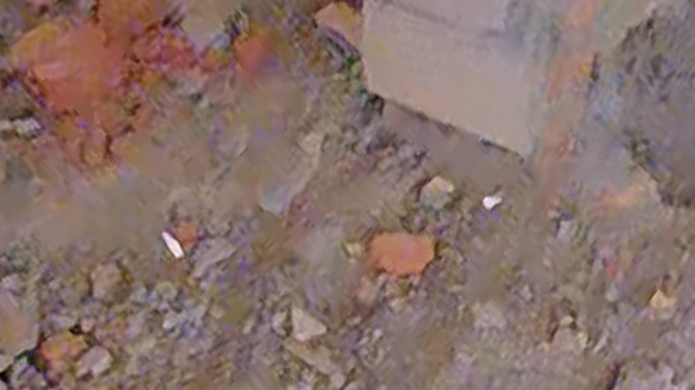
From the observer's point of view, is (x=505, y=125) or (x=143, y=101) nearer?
(x=143, y=101)

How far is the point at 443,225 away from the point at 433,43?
0.526ft

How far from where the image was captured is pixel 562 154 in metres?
0.975

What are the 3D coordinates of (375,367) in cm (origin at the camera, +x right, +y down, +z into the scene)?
(2.1, 12.7, 77.0)

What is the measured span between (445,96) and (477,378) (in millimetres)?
283

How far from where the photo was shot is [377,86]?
0.933 meters

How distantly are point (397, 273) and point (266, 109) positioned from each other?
0.185 m

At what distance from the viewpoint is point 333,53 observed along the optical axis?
92.5cm

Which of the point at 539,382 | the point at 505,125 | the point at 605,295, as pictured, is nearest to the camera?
the point at 539,382

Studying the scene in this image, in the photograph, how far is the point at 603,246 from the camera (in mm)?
895

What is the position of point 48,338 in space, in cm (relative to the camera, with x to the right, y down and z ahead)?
(-21.5, 10.4, 77.6)

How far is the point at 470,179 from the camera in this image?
3.089ft

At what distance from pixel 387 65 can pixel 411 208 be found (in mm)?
128

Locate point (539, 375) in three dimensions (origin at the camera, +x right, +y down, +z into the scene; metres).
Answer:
(0.143, 0.135, 0.767)

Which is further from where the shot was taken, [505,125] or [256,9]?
[505,125]

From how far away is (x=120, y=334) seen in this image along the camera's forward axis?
0.777 m

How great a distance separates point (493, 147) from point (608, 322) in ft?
0.693

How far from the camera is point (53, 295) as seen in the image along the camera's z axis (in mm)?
829

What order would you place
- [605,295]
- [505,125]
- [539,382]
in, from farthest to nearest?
1. [505,125]
2. [605,295]
3. [539,382]

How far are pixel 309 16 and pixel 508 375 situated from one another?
0.340 m

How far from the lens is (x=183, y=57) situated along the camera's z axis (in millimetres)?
818

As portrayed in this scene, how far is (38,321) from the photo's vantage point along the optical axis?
2.666 feet

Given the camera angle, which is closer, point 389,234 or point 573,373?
point 573,373
